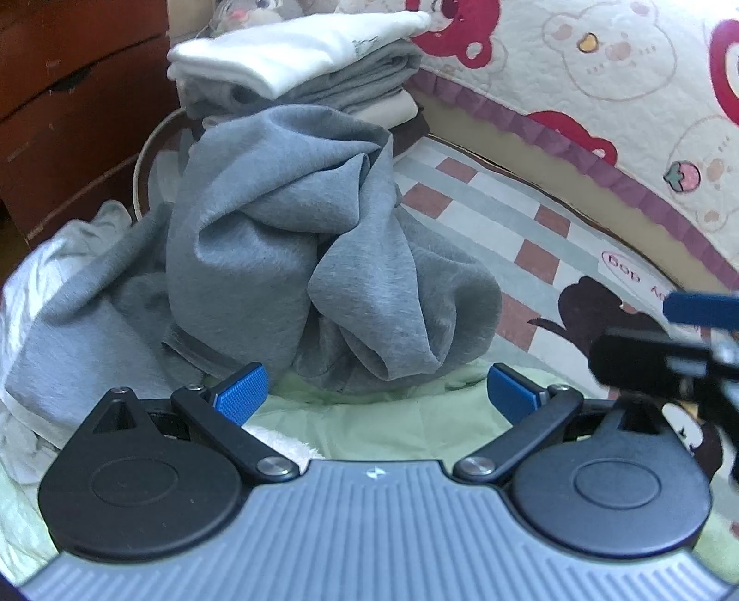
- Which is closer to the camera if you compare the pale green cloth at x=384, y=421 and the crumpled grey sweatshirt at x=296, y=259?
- The crumpled grey sweatshirt
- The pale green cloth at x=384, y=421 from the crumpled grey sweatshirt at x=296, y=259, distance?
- Approx. 7.1 in
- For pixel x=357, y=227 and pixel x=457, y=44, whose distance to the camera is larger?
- Pixel x=457, y=44
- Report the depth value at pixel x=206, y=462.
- Approx. 2.4 in
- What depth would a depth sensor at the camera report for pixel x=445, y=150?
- Approx. 27.1 in
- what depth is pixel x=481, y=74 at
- Approx. 22.0 in
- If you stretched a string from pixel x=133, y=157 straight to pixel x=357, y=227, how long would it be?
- Approx. 19.6 in
